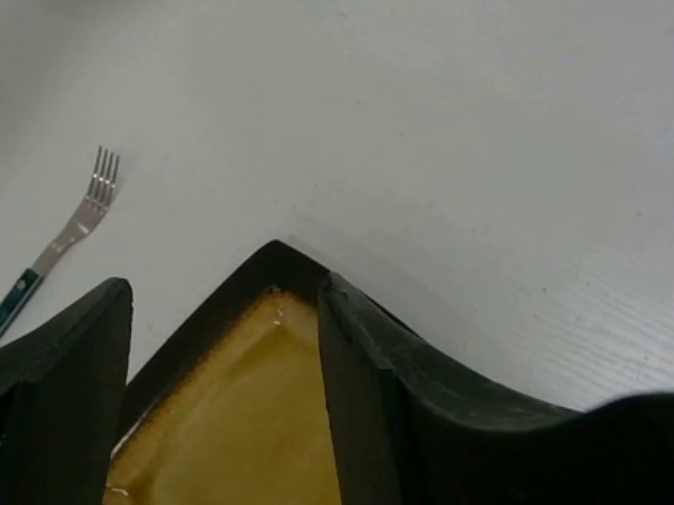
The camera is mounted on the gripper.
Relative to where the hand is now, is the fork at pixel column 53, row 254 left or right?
left
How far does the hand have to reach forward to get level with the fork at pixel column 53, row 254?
about 0.177 m
